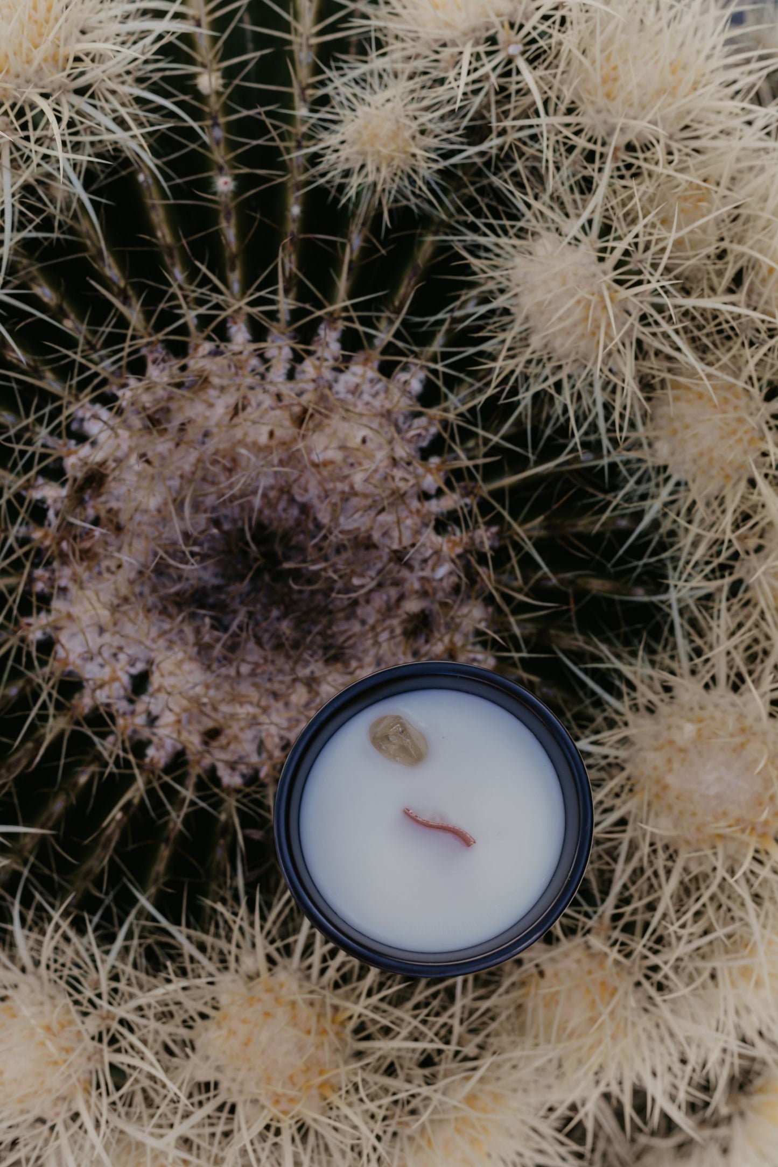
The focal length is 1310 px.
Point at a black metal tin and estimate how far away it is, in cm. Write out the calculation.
Location: (556, 756)
Edge pixels: (279, 780), (589, 850)
Size in pixels = √((589 - 279)² + (850 - 780)²) = 318 px
True size ≈ 7.7 cm
Distance from the camera = focal length × true size / size in pixels = 1310 × 7.7 / 318 = 31.7 cm
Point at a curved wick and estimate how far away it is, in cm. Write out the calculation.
Location: (440, 827)
Edge pixels: (402, 810), (475, 841)
Size in pixels = √((475 - 402)² + (841 - 810)²) = 79 px
True size ≈ 1.8 cm
Distance from the camera = focal length × true size / size in pixels = 1310 × 1.8 / 79 = 29.8 cm
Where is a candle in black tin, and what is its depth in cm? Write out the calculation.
Location: (434, 818)
Edge pixels: (278, 849), (588, 790)
Size in pixels = √((588 - 278)² + (849 - 790)²) = 316 px
True size ≈ 7.6 cm
Distance from the camera = focal length × true size / size in pixels = 1310 × 7.6 / 316 = 31.5 cm
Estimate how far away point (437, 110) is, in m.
0.352
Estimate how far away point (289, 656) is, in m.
0.364
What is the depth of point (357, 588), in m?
0.367
